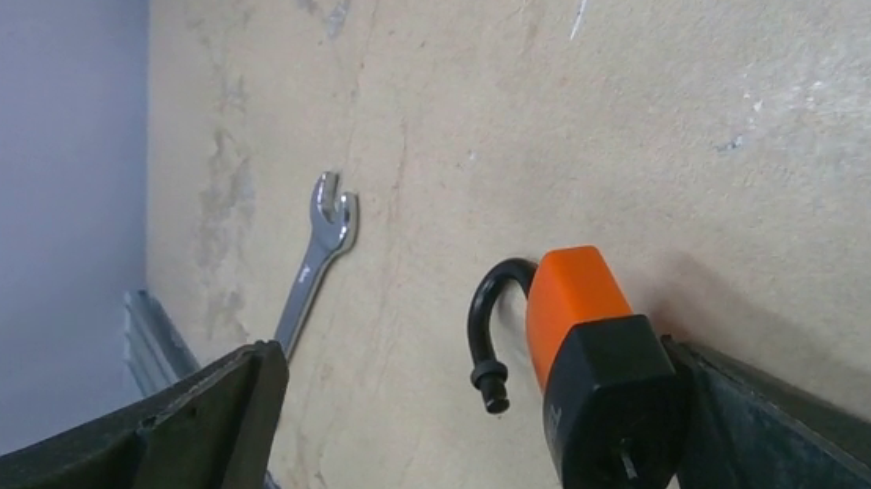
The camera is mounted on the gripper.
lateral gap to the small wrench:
5.9 cm to the left.
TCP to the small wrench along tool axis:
11.9 cm.
